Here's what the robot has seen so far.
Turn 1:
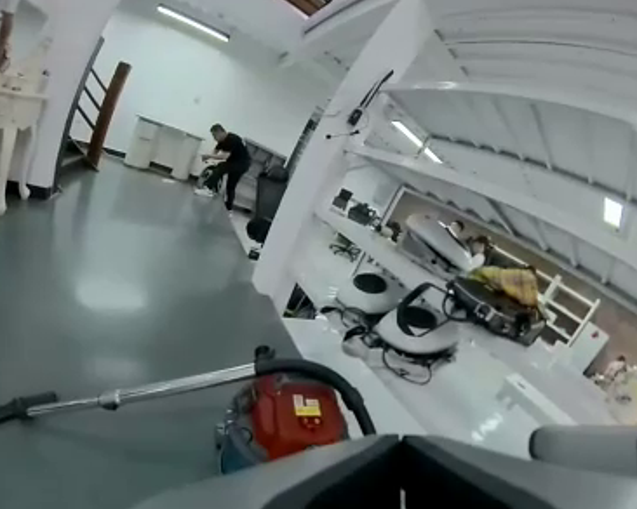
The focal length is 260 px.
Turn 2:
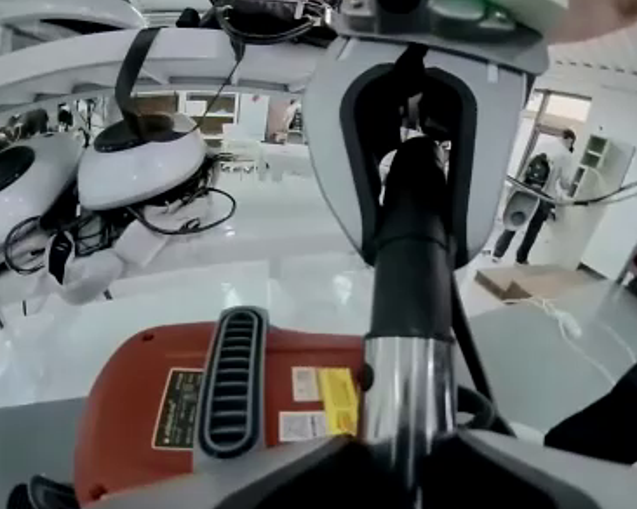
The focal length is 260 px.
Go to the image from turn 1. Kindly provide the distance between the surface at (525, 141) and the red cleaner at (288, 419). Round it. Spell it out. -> five feet
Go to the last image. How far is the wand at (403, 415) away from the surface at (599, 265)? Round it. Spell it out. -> twelve feet
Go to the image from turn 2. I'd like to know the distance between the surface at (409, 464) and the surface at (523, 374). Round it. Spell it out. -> three feet
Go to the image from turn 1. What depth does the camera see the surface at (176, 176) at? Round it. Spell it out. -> fourteen feet
